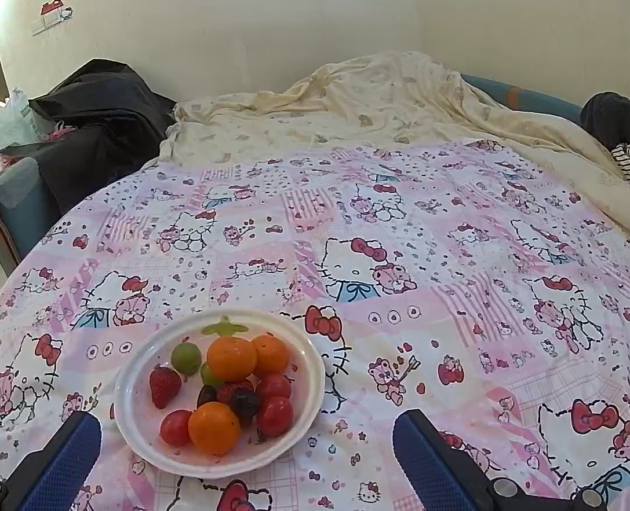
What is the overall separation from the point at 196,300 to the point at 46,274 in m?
0.261

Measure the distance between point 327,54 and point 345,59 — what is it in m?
0.084

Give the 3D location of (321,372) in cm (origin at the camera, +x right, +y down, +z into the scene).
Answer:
(0.7, 10.3, 30.6)

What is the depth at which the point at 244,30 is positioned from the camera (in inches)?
53.90

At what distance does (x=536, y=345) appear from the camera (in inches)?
12.19

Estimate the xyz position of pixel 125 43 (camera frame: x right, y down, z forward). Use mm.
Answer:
(-774, -1006, 1242)

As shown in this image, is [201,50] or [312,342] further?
[201,50]

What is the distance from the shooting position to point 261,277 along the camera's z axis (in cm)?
44.5

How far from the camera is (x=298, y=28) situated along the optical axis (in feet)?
4.621

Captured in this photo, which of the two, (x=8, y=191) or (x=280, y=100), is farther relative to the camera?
(x=280, y=100)

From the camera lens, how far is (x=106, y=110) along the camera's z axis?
1008mm

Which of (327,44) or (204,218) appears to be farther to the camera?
(327,44)

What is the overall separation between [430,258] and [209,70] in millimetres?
1426

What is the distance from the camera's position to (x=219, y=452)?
0.245m

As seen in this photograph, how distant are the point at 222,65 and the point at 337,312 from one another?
4.836 feet

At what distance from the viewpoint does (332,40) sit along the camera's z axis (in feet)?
4.758

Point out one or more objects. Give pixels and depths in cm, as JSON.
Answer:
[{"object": "cream sheet", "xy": [377, 100], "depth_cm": 131.1}, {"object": "strawberry", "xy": [163, 385], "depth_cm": 29.6}, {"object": "bed", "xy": [463, 286], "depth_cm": 39.4}, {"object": "white plate", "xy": [133, 407], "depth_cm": 27.5}]

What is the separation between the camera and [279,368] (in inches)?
12.51
